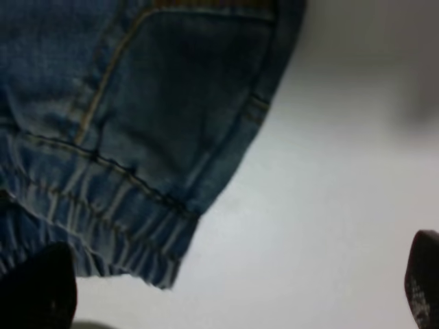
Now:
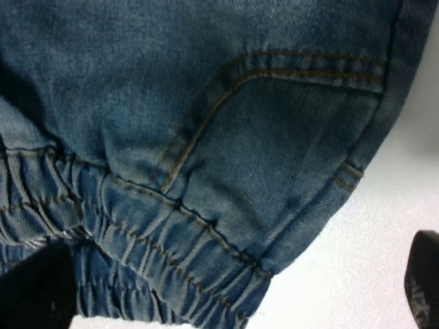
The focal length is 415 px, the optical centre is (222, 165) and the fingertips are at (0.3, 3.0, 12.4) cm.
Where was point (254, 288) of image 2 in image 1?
[182, 230]
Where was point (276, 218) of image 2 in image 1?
[193, 159]
